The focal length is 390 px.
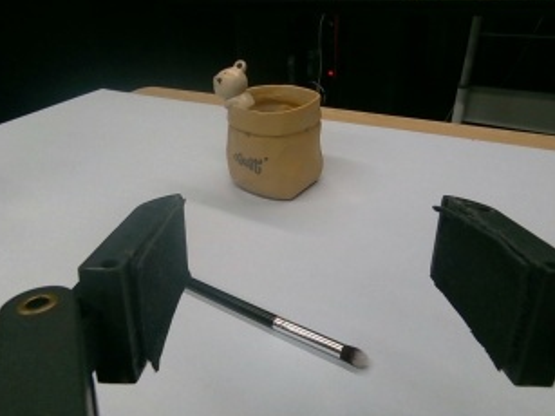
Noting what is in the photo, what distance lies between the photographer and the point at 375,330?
21.4 cm

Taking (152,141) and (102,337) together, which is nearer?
(102,337)

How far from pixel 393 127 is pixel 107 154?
35.1cm

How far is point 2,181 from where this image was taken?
40.1 cm

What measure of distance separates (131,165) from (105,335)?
37.1cm

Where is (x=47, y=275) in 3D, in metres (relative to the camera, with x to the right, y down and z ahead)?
(-0.160, 0.047, 0.272)

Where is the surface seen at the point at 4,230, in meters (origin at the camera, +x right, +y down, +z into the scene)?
(-0.228, 0.019, 0.325)

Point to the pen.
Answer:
[282, 326]

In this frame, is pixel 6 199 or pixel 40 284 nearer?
pixel 40 284

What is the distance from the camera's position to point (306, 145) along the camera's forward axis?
31.3 cm

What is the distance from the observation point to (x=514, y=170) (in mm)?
348

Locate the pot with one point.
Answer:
[273, 141]

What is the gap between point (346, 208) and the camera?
0.316 m

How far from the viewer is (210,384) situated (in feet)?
0.637

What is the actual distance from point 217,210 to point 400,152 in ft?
0.637

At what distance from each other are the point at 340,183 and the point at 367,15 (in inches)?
36.87

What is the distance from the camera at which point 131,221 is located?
85 mm

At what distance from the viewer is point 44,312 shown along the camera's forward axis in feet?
0.209

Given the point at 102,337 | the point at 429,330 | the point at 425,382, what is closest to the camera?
the point at 102,337
